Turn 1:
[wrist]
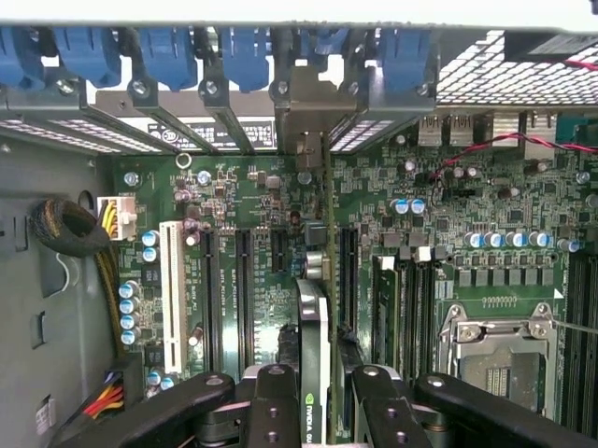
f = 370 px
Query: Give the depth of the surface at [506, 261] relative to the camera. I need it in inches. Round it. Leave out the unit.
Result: 9
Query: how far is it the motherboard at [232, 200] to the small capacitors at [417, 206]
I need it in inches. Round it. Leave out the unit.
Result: 4
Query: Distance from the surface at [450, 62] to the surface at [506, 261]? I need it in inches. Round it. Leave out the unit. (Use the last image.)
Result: 6
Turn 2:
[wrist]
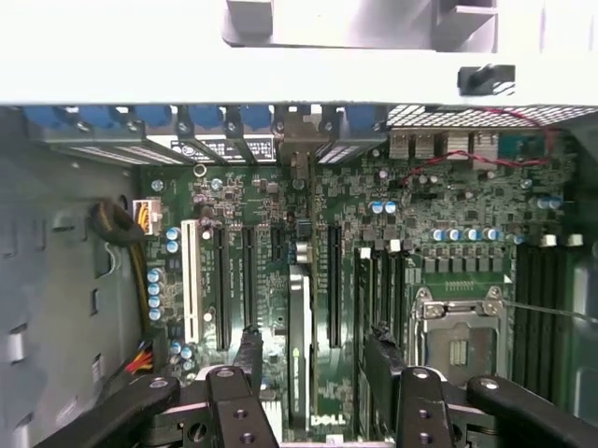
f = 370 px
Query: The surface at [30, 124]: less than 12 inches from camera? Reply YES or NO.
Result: YES
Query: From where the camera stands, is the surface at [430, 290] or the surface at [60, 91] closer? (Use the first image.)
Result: surface at [60, 91]
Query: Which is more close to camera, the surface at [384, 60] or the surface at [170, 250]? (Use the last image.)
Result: surface at [384, 60]
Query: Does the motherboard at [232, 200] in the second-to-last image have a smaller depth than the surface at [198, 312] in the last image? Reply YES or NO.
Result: YES
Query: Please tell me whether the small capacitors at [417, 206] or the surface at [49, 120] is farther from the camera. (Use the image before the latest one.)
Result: small capacitors at [417, 206]
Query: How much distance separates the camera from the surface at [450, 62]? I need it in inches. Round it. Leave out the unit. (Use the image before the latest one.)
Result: 5
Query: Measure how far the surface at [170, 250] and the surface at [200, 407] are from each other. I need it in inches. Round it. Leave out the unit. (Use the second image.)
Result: 7
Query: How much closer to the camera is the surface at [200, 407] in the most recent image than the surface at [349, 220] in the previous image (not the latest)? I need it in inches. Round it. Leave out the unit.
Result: 5
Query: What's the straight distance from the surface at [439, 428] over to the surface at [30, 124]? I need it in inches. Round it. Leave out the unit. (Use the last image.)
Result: 7
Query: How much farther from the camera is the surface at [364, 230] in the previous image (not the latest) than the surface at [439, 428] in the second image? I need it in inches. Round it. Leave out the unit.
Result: 6
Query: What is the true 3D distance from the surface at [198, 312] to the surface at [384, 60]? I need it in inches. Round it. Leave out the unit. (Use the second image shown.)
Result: 8
